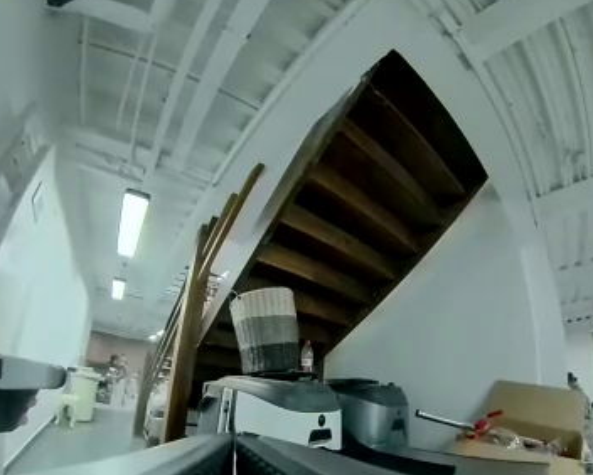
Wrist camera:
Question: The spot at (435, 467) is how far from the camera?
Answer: 505 millimeters.

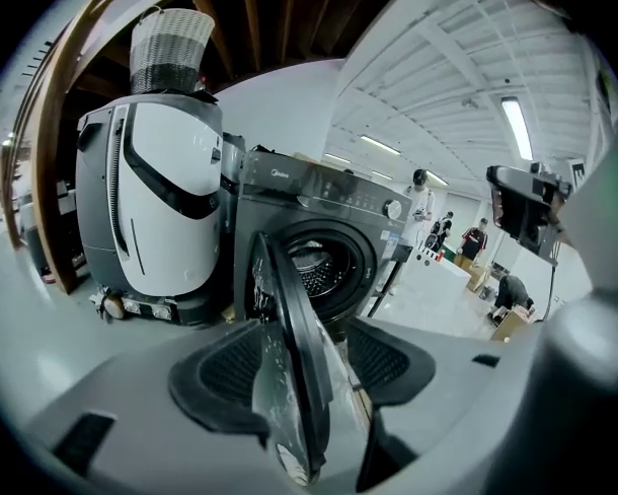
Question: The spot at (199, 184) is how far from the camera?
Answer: 539 millimeters.

